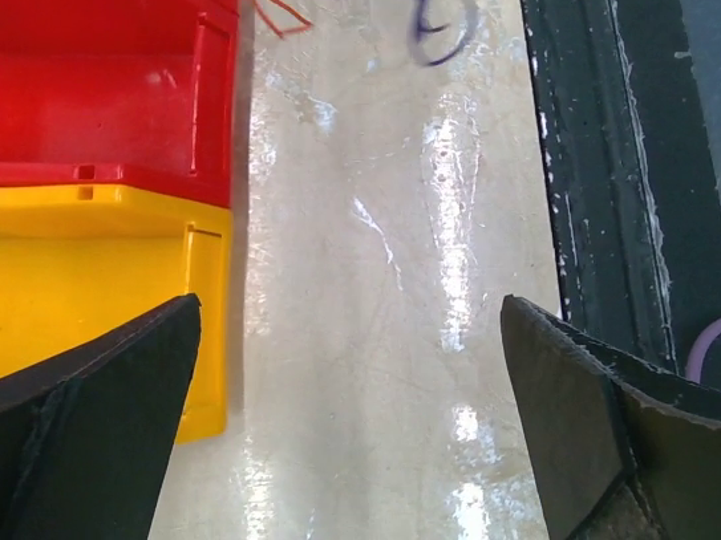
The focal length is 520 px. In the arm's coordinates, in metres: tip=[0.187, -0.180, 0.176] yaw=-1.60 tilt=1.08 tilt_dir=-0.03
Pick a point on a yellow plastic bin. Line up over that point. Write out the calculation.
Yellow plastic bin: pixel (52, 264)
Going straight down, the gripper lands at: (357, 331)
Error right in the image ≈ -0.181 m
Error up in the image ≈ 0.038 m
Image right, in the arm's axes = (cos(yaw), sin(yaw)) = (cos(-1.60), sin(-1.60)) = (-0.029, -1.000)
Image up, in the arm's axes = (-sin(yaw), cos(yaw)) = (1.000, -0.029)
Move = error right * image right + error up * image up = -0.181 * (-0.029, -1.000) + 0.038 * (1.000, -0.029) = (0.043, 0.180) m
Goal = tip + move = (0.187, -0.180) + (0.043, 0.180) = (0.230, 0.000) m
Distance to move = sqrt(0.043^2 + 0.180^2) = 0.185 m
Lined up already (within 0.02 m)? 0.185 >= 0.02, so no
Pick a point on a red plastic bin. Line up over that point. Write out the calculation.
Red plastic bin: pixel (90, 65)
Going straight down, the gripper lands at: (357, 331)
Error right in the image ≈ -0.174 m
Error up in the image ≈ 0.167 m
Image right, in the arm's axes = (cos(yaw), sin(yaw)) = (cos(-1.60), sin(-1.60)) = (-0.029, -1.000)
Image up, in the arm's axes = (-sin(yaw), cos(yaw)) = (1.000, -0.029)
Move = error right * image right + error up * image up = -0.174 * (-0.029, -1.000) + 0.167 * (1.000, -0.029) = (0.172, 0.169) m
Goal = tip + move = (0.187, -0.180) + (0.172, 0.169) = (0.359, -0.011) m
Distance to move = sqrt(0.172^2 + 0.169^2) = 0.241 m
Lined up already (within 0.02 m)? 0.241 >= 0.02, so no
